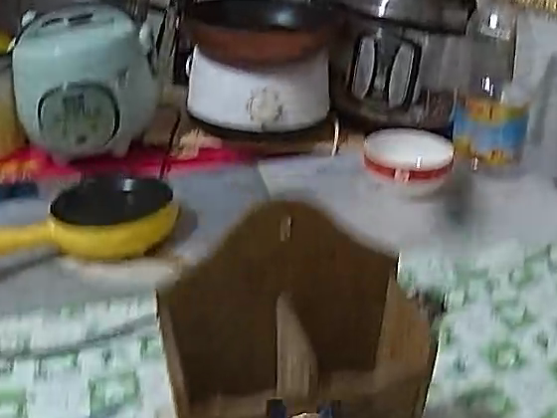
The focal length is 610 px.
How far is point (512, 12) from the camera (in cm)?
77.0
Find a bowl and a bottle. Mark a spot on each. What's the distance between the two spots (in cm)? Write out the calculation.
Bowl: at (410, 160), depth ≈ 77.1 cm
Bottle: at (492, 106), depth ≈ 79.5 cm
Offset in the image plane ≈ 14.8 cm
Depth offset = 79.5 - 77.1 = 2.4 cm
Total distance = √(offset in the image plane² + depth offset²) = √(14.8² + 2.4²) = 15.0 cm
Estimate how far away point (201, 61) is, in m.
0.874
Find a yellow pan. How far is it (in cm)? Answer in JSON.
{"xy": [105, 219], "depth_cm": 64.5}
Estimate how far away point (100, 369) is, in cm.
48.5
